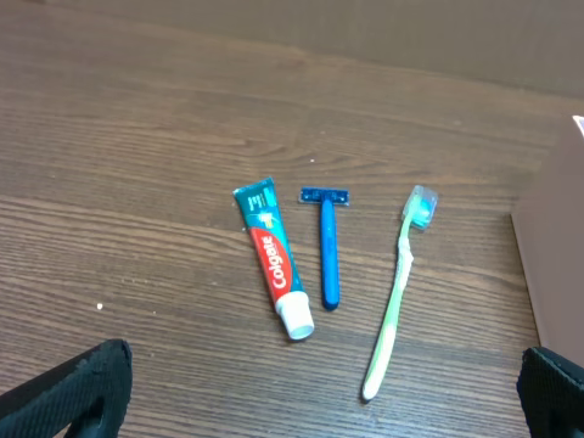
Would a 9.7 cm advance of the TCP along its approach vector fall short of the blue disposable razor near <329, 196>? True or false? true
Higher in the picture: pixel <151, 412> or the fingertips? the fingertips
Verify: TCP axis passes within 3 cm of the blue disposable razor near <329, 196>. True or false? false
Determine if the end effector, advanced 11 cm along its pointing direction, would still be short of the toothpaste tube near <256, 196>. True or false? true
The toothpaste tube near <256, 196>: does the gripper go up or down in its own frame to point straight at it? down
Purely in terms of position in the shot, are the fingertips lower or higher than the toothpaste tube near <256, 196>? lower
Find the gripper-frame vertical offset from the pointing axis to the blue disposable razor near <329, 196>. down 5.6 cm
